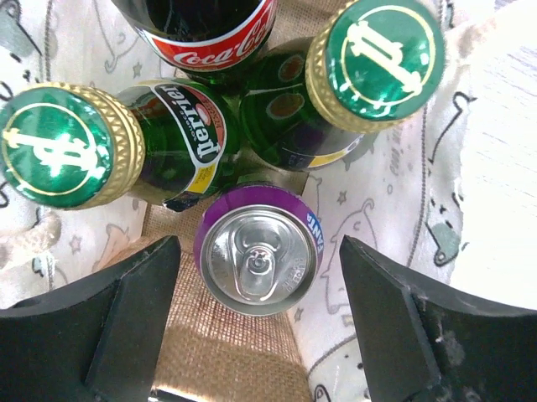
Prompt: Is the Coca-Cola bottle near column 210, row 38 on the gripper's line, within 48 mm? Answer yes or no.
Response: no

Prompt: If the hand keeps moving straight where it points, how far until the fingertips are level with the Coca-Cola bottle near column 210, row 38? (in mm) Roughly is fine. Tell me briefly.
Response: Still 21 mm.

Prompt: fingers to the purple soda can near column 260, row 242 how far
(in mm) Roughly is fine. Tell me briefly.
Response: Something like 2 mm.

